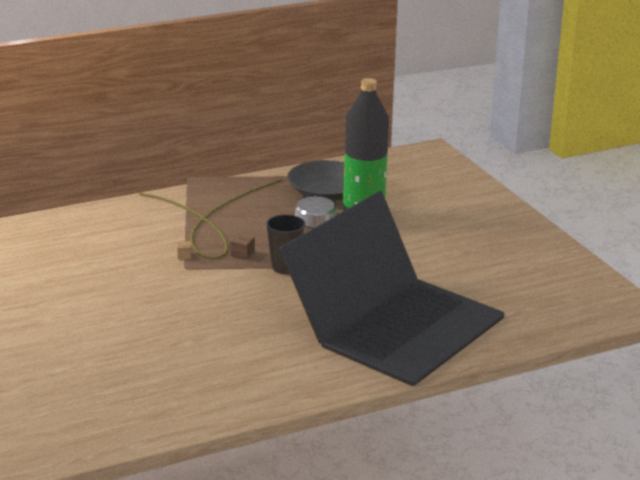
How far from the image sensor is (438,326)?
103.51 inches

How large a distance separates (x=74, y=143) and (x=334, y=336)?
100.3cm

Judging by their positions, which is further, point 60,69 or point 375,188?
point 60,69

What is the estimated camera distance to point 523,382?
3.885 m

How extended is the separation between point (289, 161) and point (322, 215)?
62.9 centimetres

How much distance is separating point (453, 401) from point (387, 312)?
1.190 metres

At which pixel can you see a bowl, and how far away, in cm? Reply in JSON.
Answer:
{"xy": [319, 179], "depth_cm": 317.4}

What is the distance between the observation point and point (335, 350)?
2.560 m

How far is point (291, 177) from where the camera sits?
123.24 inches

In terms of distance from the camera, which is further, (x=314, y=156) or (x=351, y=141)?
(x=314, y=156)

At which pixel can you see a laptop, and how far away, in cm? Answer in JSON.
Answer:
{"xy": [379, 296], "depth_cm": 270.1}

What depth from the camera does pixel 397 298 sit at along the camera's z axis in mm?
2714

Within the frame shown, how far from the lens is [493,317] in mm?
2661

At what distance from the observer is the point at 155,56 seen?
10.806ft

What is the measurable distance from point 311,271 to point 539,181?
254.7 cm

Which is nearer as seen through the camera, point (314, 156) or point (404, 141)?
point (314, 156)

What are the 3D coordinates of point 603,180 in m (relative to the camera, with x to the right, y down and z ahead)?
(0.989, -0.208, 5.017)

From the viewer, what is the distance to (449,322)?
264.2 centimetres

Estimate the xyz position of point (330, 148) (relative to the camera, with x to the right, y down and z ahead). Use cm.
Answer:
(2.6, -23.0, 361.3)
